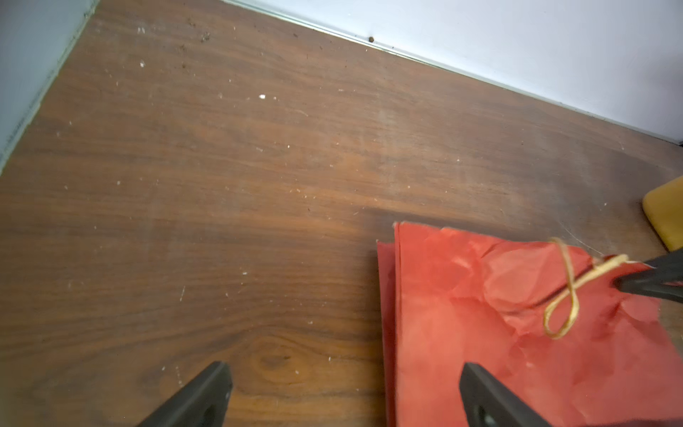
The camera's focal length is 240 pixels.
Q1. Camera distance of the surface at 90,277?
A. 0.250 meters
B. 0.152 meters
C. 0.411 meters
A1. B.

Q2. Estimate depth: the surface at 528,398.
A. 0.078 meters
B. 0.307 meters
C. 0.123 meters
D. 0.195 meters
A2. D.

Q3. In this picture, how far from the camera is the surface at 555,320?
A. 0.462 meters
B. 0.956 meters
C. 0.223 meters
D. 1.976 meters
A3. C.

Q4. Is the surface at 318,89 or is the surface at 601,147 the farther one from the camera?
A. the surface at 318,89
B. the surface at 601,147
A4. B.

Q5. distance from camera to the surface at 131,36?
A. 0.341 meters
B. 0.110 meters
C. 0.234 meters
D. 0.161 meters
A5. C.

